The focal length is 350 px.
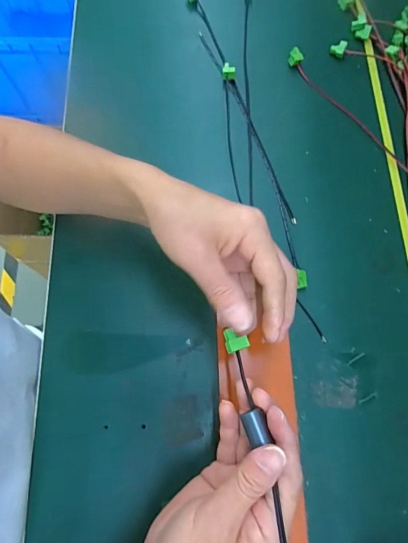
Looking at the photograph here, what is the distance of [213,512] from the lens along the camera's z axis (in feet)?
0.733

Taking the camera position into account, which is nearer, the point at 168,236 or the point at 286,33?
the point at 168,236

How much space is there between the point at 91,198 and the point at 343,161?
29.3 cm

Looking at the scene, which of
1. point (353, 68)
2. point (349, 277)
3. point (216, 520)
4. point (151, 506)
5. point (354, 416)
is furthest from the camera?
point (353, 68)

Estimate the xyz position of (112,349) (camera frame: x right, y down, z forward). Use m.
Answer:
(-0.089, 0.079, 0.356)

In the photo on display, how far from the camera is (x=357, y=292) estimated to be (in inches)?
14.84

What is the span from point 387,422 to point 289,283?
18.6 centimetres

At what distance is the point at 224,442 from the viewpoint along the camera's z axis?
0.912ft

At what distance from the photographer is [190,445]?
12.75 inches

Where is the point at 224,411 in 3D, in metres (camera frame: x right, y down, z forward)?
(0.017, 0.107, 0.267)

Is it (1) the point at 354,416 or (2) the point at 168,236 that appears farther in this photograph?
(1) the point at 354,416

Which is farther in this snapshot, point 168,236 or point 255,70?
point 255,70

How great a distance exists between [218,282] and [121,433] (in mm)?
185

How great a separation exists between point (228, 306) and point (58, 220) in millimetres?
225

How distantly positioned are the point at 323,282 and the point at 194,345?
15.5 cm

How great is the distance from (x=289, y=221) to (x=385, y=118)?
0.633 feet

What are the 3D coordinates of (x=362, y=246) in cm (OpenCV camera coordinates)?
(18.0, -2.8, 39.3)

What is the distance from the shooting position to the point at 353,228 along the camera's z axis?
39.9 centimetres

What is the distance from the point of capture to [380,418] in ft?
1.104

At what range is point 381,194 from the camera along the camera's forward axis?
1.339 feet

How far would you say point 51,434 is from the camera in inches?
13.10

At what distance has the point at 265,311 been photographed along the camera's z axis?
0.863ft

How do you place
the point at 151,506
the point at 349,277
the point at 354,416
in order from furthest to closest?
the point at 349,277 → the point at 354,416 → the point at 151,506
